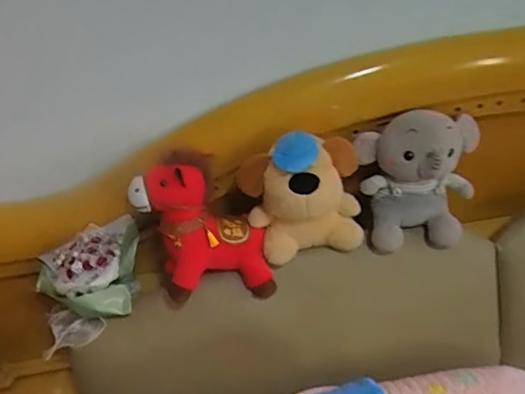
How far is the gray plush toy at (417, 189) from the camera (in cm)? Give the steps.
Edges: (436, 110), (436, 247)
Physical size ≈ 22.6 cm
Size in pixels = 247 − 110 = 137 px
Focal length ≈ 520 px
Distance = focal length × physical size ÷ size in pixels = 520 × 22.6 ÷ 137 = 85.8 cm
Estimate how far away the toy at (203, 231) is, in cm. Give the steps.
Edges: (192, 150), (256, 297)
Physical size ≈ 26.3 cm
Size in pixels = √((256 − 192)² + (297 − 150)²) = 160 px
Distance = focal length × physical size ÷ size in pixels = 520 × 26.3 ÷ 160 = 85.5 cm
